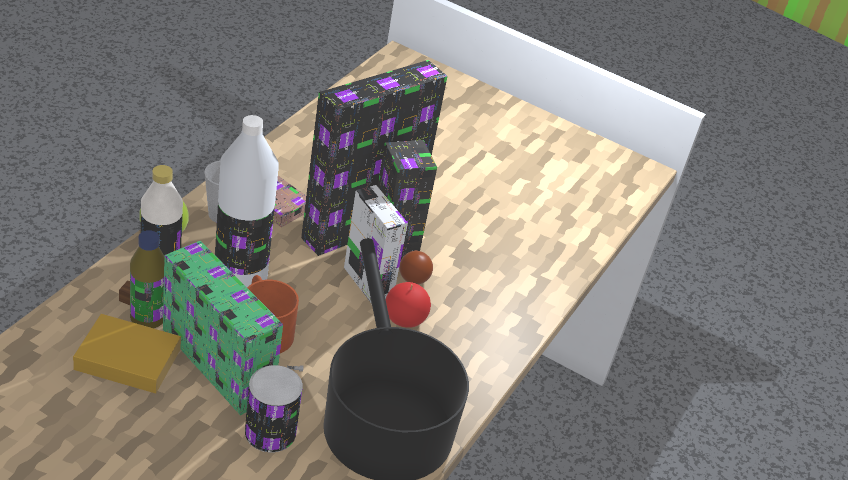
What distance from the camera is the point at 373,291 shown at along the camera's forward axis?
72.63 inches

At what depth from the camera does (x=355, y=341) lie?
178.9 cm

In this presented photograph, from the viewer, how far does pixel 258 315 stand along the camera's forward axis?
172.3 centimetres

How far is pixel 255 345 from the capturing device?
67.06 inches

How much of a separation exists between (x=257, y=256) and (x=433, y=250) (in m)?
0.340

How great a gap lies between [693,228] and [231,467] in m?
1.937

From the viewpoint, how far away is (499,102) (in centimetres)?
250.7

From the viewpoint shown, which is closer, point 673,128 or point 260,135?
point 260,135

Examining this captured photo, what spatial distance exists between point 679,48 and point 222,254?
2507 mm

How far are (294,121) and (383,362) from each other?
2.208 feet

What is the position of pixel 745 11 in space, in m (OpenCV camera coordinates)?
(1.137, -0.808, 4.323)

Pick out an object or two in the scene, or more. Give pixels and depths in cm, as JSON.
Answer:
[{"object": "box", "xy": [382, 231], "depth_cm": 190.6}]

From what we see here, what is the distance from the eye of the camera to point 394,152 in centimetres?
196.4

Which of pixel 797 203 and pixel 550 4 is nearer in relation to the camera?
pixel 797 203

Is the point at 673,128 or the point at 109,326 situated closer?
the point at 109,326

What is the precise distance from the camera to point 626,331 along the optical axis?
2.981 meters

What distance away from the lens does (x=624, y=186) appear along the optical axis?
2.357m

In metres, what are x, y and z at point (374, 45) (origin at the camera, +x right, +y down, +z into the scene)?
(-0.153, -0.601, 3.775)
